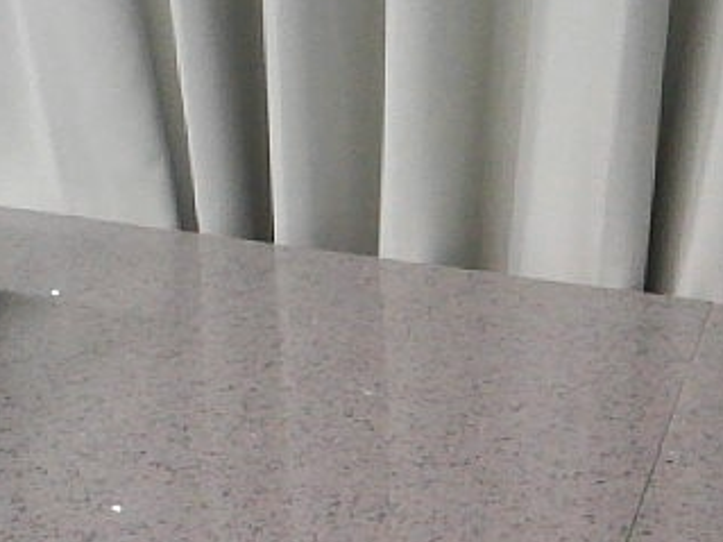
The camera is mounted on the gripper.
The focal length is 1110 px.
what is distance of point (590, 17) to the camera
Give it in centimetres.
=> 68.0 centimetres
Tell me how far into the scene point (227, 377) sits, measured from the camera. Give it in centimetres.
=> 61.4 centimetres
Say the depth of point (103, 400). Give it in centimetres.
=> 58.9 centimetres
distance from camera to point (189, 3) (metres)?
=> 0.789 metres
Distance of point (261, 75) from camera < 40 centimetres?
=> No
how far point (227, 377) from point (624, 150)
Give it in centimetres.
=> 28.3 centimetres
